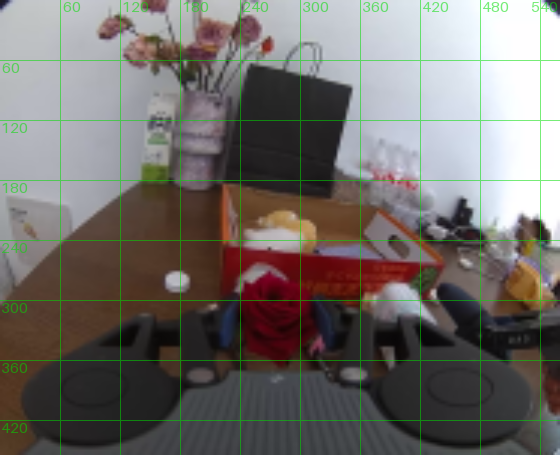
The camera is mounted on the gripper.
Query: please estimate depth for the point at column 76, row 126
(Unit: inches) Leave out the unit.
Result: 23.5
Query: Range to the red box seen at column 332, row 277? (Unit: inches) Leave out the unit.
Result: 11.8
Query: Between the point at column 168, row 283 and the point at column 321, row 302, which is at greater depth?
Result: point at column 168, row 283
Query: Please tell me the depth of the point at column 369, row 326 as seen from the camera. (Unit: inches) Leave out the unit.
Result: 3.5
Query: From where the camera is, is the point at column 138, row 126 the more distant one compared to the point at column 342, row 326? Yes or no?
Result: yes
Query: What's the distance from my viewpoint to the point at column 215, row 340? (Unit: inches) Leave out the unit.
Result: 3.8
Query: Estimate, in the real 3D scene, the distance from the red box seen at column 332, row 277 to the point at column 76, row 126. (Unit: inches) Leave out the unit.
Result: 33.9
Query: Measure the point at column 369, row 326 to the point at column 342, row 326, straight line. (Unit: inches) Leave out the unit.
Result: 0.6
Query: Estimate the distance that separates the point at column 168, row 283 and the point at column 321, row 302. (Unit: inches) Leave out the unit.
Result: 8.4
